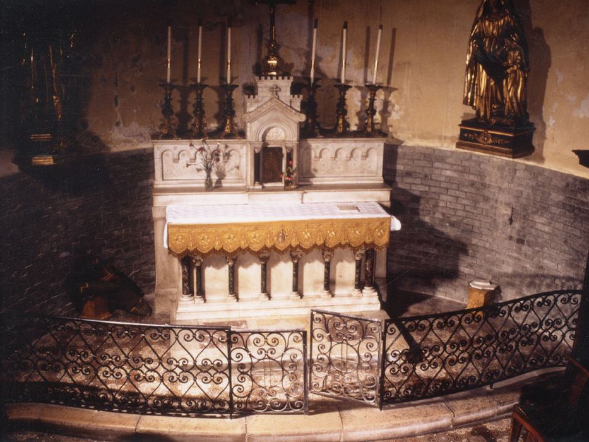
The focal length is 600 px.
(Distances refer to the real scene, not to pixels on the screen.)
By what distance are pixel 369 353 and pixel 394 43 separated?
4647 millimetres

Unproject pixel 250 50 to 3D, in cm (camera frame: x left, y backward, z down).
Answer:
(63, -858, -244)

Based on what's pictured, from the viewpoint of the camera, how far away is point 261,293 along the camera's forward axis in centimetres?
756

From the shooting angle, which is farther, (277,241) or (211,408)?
(277,241)

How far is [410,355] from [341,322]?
0.90 meters

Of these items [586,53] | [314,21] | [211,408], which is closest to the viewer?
[211,408]

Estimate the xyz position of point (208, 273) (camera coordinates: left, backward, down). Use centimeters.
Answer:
(107, -746, 65)

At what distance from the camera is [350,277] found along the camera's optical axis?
7.83 meters

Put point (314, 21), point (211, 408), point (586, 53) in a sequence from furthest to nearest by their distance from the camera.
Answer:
point (314, 21), point (586, 53), point (211, 408)

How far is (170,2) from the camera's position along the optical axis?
8012 mm

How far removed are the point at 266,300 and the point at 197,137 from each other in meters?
2.27

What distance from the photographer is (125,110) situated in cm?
810

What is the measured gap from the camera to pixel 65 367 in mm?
5674

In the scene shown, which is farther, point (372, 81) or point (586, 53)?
point (372, 81)

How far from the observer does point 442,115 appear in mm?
8424

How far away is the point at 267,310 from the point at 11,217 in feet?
10.4

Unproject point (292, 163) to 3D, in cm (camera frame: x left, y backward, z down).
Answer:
(2, -772, -74)

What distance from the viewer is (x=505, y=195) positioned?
7.97 metres

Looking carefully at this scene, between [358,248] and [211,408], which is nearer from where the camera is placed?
[211,408]

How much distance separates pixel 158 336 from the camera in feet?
18.9

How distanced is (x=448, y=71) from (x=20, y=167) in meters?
5.60

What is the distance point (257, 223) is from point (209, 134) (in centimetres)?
169

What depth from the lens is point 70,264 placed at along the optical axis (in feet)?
25.5
